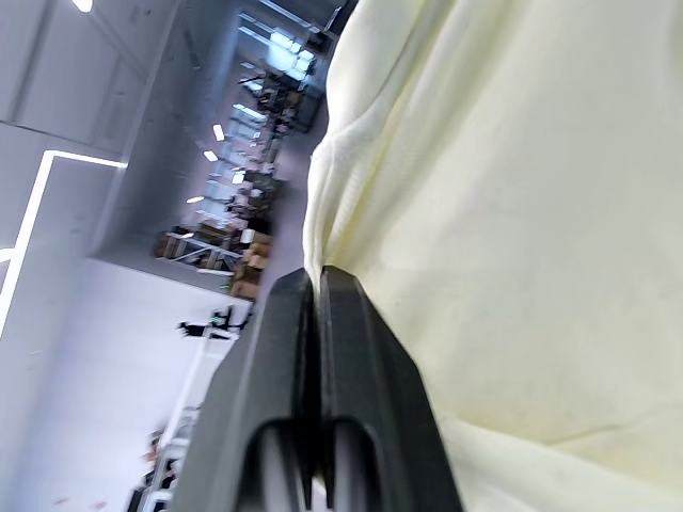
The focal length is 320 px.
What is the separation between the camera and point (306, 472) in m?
0.061

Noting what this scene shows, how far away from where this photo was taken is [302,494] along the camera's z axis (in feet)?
0.202

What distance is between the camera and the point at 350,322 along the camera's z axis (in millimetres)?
64

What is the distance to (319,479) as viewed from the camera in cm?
6.4

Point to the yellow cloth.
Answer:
(533, 212)

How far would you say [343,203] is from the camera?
3.47 inches

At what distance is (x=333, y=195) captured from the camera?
0.286 ft
